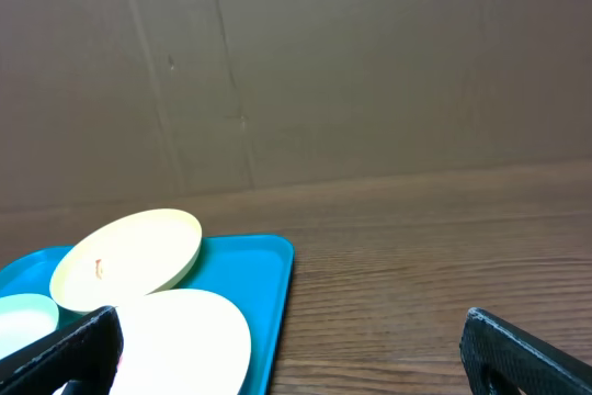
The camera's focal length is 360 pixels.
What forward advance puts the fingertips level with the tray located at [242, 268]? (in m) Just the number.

0.284

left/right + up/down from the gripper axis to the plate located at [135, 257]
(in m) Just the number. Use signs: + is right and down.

(-0.207, 0.199)

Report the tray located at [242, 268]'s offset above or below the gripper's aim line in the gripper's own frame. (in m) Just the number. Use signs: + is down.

0.187

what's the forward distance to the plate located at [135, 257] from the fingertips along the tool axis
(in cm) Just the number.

32.2

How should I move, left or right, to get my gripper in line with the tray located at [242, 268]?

left

